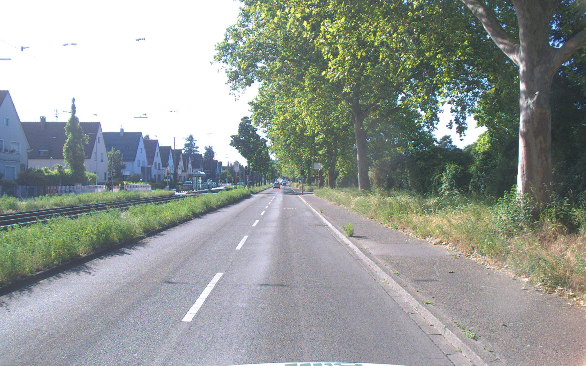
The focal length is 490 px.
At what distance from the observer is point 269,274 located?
8506 mm

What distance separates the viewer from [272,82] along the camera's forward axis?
2627cm

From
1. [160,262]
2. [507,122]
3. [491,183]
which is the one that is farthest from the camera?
[507,122]

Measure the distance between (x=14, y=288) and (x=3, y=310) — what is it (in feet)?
3.00

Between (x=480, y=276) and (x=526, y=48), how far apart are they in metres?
4.35

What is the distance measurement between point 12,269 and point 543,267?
770 cm

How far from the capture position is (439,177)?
105ft

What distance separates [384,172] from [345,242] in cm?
4050

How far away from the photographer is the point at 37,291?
23.7 feet

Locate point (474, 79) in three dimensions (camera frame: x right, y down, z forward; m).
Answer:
(9.40, -5.12, 26.18)

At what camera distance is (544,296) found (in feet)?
20.8

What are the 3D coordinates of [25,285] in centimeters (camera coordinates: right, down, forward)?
(-402, 149, 726)

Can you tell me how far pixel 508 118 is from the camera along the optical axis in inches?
1144

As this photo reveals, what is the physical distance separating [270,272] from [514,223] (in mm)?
4726

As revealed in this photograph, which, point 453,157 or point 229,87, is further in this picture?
point 453,157

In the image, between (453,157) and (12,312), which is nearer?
(12,312)

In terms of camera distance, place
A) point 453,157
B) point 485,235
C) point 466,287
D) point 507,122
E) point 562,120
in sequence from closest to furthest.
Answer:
1. point 466,287
2. point 485,235
3. point 562,120
4. point 507,122
5. point 453,157

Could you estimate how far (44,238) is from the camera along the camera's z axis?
952 cm

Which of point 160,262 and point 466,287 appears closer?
point 466,287

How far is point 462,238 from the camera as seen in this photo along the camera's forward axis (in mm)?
10343

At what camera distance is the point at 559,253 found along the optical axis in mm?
7773

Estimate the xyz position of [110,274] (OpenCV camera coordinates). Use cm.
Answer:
(-327, 157, 861)

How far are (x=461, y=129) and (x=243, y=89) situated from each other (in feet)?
39.0
